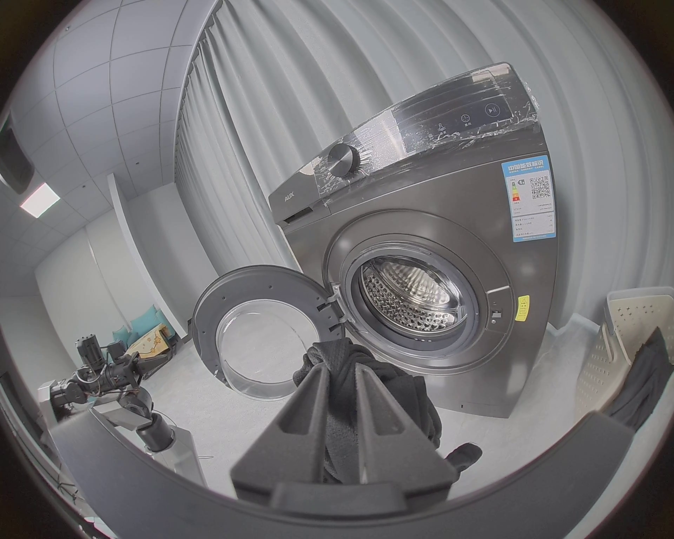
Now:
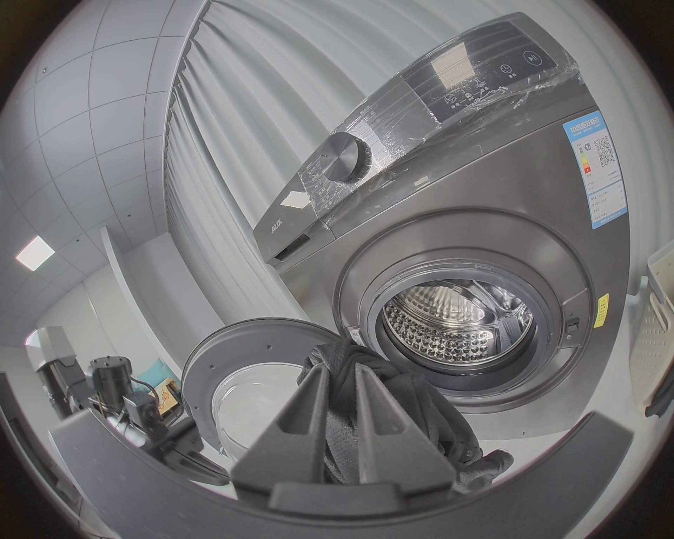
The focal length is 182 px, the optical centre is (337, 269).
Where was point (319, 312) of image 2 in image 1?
[312, 267]
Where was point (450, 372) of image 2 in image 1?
[404, 334]
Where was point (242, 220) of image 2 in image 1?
[252, 181]
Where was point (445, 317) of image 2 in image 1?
[415, 294]
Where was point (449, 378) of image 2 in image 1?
[402, 338]
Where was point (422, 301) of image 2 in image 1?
[396, 275]
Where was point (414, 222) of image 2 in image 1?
[383, 212]
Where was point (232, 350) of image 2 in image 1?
[242, 286]
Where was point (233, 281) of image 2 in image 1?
[235, 237]
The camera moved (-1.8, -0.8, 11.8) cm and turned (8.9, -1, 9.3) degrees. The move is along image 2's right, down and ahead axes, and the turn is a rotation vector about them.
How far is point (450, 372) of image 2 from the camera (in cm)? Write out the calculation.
In image 1: (404, 334)
Lens distortion: too large to triangulate
Depth ≈ 35.9 cm
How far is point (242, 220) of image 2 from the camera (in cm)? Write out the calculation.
In image 1: (252, 181)
Lens distortion: too large to triangulate
Depth ≈ 112.8 cm
